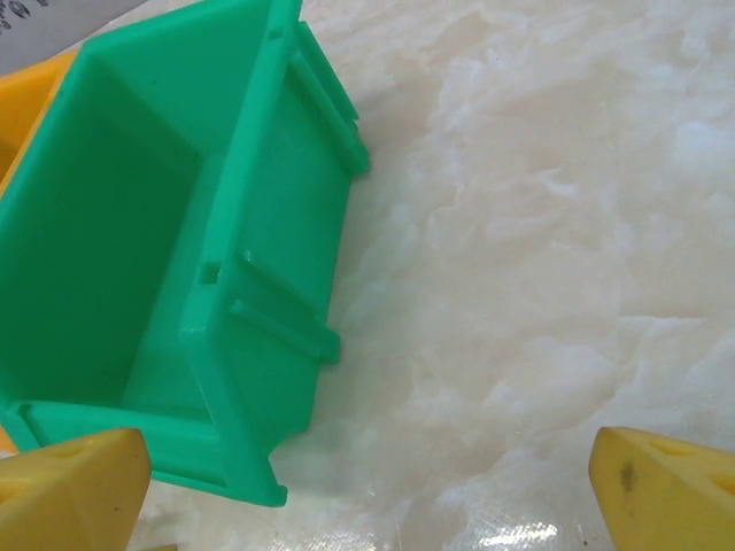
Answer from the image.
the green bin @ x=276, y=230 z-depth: 14.9 cm.
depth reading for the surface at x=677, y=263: 14.7 cm.
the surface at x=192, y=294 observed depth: 11.7 cm.
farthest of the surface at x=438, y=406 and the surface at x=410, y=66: The surface at x=410, y=66.
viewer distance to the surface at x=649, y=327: 14.3 cm.
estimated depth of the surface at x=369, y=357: 17.7 cm.
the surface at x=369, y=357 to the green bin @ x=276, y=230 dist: 6.2 cm.
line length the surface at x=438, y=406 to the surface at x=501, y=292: 4.8 cm.
